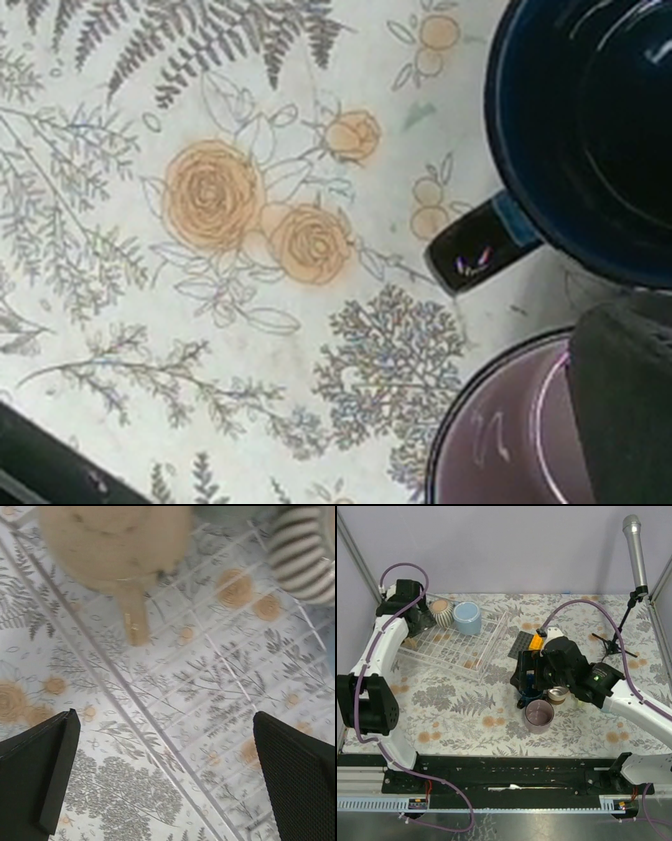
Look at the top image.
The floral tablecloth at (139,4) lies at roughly 15.5 inches from the camera.
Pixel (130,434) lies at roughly 16.1 inches from the camera.
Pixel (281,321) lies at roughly 15.0 inches from the camera.
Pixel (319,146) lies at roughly 14.6 inches from the camera.
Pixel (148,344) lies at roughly 15.9 inches from the camera.
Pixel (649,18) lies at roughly 12.6 inches from the camera.
